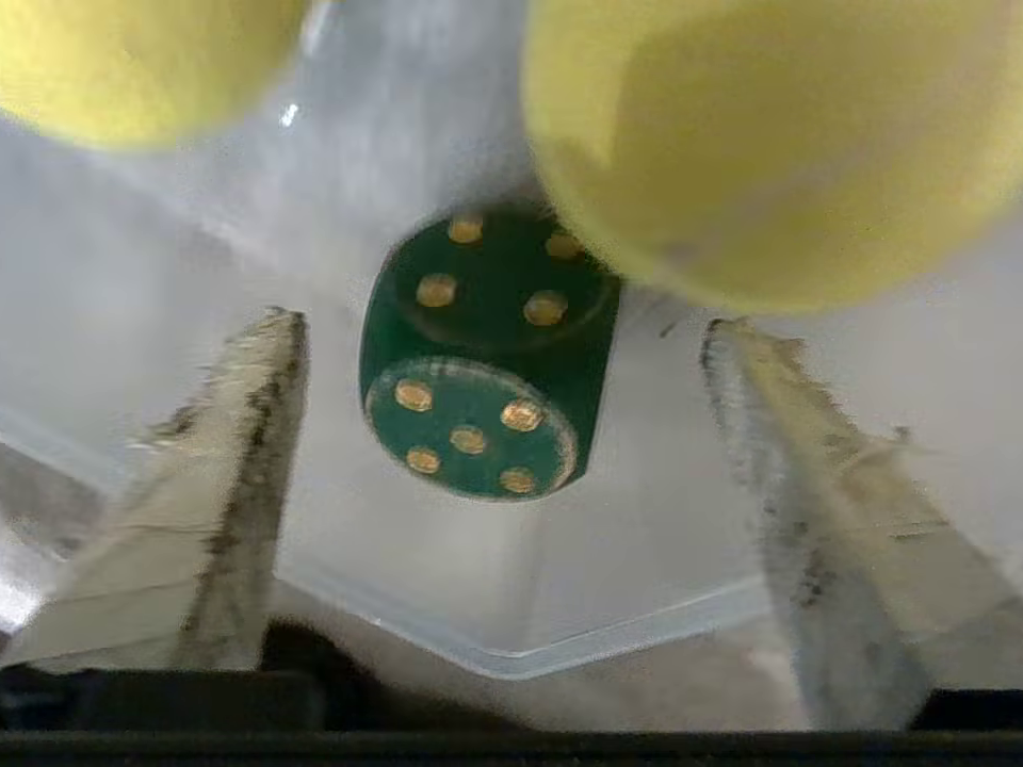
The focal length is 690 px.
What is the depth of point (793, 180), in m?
0.100
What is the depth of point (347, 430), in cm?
25.9
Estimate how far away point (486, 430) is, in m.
0.146
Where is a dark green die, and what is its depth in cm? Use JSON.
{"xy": [493, 307], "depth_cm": 14.3}
